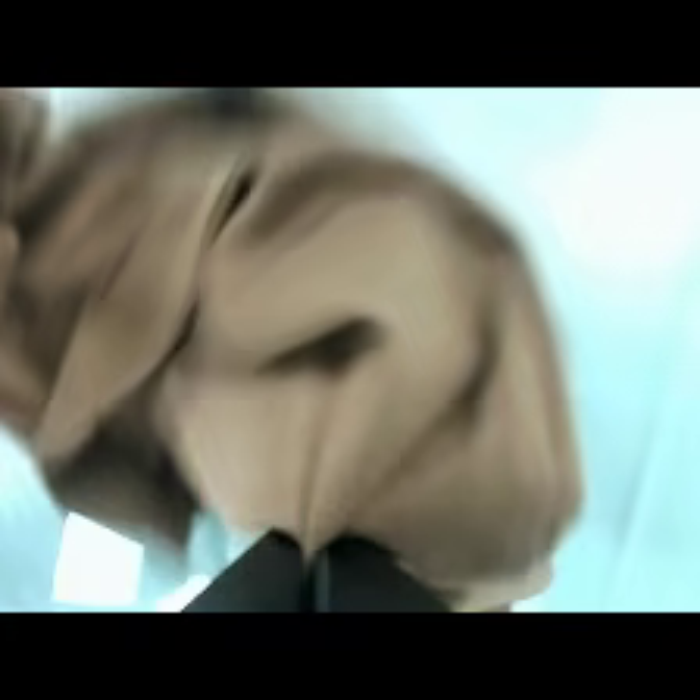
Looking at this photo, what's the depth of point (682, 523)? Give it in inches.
11.3 in
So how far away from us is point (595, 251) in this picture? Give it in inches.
11.4 in
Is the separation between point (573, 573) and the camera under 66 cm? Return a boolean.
True
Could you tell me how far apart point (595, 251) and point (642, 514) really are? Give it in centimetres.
10.9 cm
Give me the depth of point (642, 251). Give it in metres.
0.282 m
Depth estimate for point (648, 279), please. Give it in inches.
11.1 in
